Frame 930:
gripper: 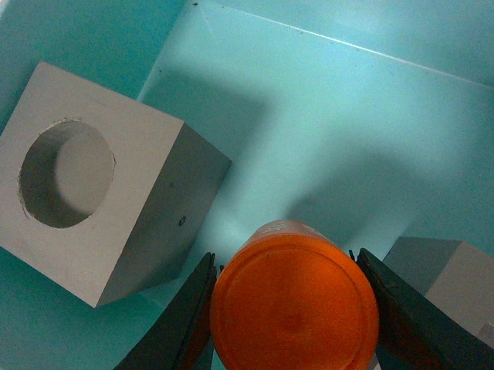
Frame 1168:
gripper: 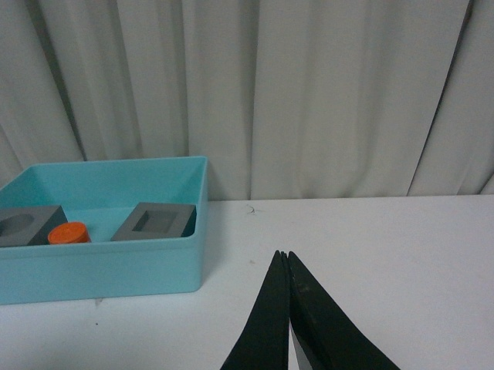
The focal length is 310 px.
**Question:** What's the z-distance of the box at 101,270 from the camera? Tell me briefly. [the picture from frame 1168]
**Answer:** 38.3cm, roughly.

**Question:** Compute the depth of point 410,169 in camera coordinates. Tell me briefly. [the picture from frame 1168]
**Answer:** Around 59.1cm.

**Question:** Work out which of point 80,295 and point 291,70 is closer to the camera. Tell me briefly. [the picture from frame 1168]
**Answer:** Point 80,295 is closer.

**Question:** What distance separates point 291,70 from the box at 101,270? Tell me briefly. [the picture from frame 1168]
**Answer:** Roughly 39.2cm.

